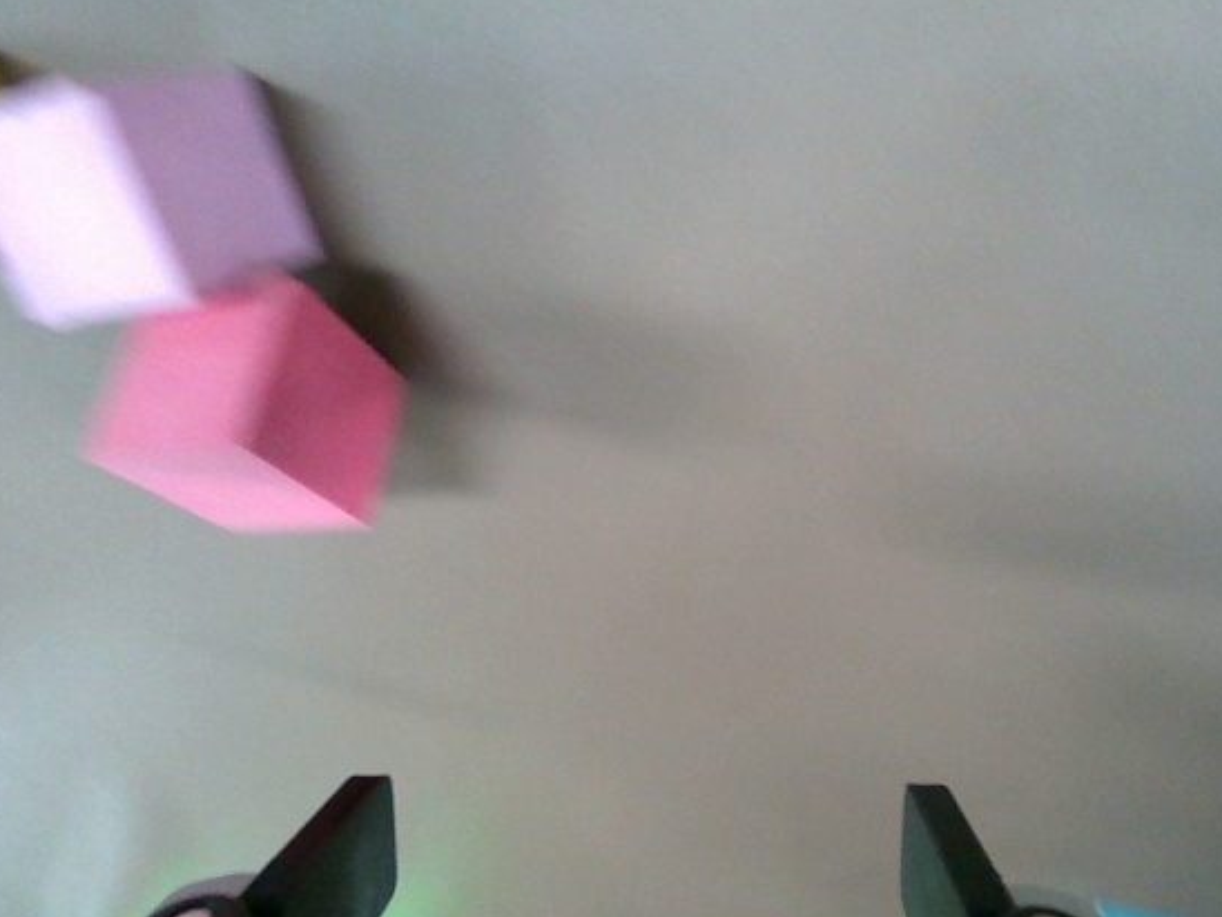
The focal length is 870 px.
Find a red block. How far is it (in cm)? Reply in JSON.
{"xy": [250, 402], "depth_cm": 25.5}
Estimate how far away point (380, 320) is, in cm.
31.0
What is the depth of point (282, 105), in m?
0.28
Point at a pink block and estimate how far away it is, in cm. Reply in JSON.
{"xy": [143, 190], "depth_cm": 23.8}
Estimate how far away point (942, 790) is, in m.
0.15
